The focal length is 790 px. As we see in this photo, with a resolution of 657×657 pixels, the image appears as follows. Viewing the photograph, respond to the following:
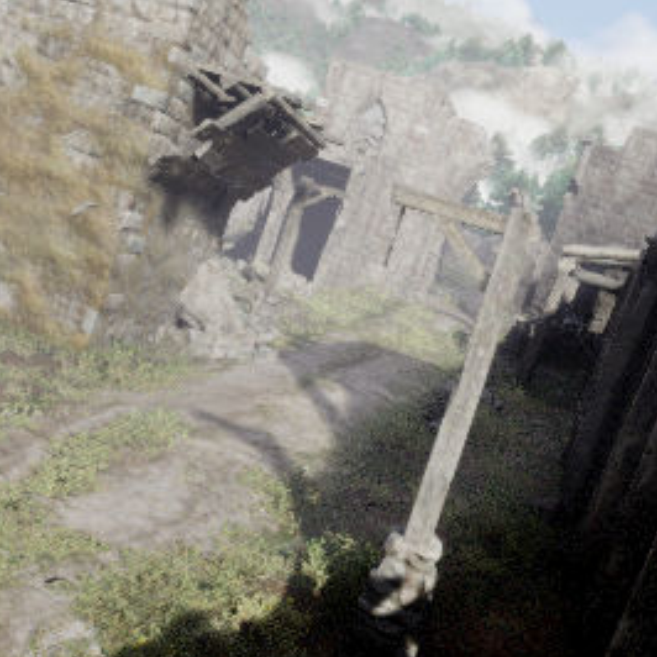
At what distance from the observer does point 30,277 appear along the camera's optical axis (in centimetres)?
1624

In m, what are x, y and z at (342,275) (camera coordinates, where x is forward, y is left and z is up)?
(37.05, -0.62, 2.57)

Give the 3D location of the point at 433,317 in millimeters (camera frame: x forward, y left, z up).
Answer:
(36311, -4797, 590)

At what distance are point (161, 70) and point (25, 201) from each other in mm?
3912

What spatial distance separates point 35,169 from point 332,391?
816cm

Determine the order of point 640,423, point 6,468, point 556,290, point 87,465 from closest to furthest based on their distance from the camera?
point 6,468 < point 87,465 < point 640,423 < point 556,290

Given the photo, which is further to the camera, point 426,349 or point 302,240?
point 302,240

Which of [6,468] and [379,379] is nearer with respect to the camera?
[6,468]

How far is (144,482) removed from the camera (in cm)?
1055

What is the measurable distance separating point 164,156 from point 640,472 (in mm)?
10572

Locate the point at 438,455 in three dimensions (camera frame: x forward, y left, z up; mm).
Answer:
(8189, -1124, -1287)

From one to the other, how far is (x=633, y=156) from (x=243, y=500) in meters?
31.3

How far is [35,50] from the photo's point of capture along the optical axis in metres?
16.1

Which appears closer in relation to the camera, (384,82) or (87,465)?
(87,465)

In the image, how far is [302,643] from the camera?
26.8 ft

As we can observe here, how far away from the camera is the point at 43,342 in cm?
1590

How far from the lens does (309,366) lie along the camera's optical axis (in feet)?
67.5

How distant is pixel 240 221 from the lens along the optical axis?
71.0m

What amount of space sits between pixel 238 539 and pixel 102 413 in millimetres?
3982

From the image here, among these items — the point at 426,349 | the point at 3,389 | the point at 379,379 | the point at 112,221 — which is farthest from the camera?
the point at 426,349

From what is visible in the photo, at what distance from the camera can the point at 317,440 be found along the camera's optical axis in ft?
48.4

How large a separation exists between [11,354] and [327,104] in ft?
92.4

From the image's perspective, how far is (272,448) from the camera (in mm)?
13556
